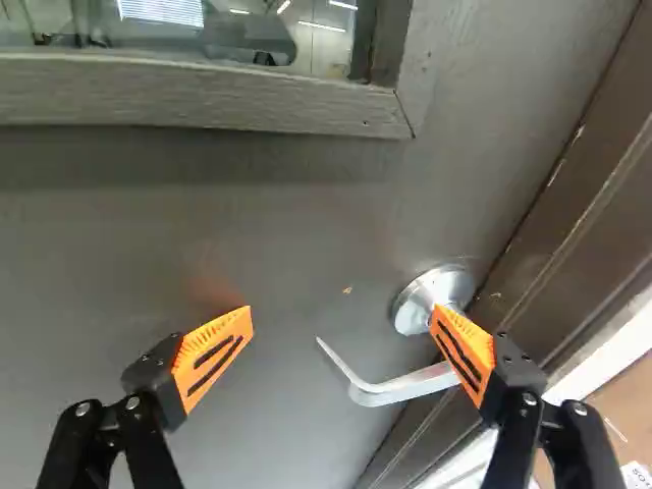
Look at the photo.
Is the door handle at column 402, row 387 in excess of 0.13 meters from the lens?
yes
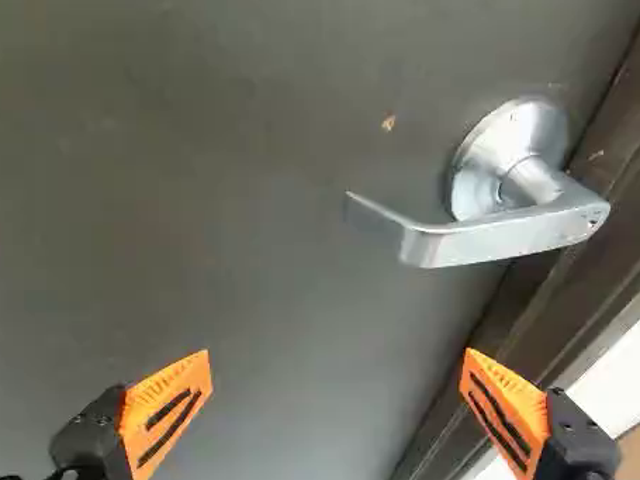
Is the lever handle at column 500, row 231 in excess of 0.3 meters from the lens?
no
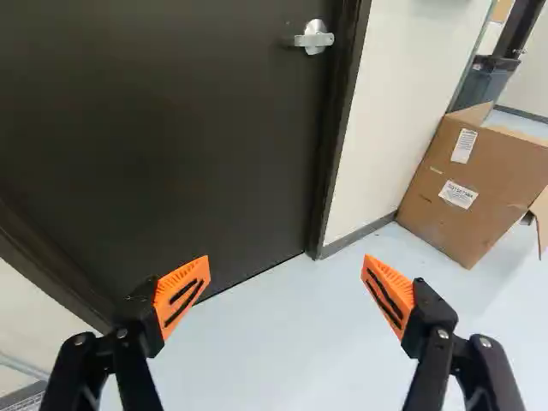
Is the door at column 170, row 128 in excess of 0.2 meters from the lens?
yes
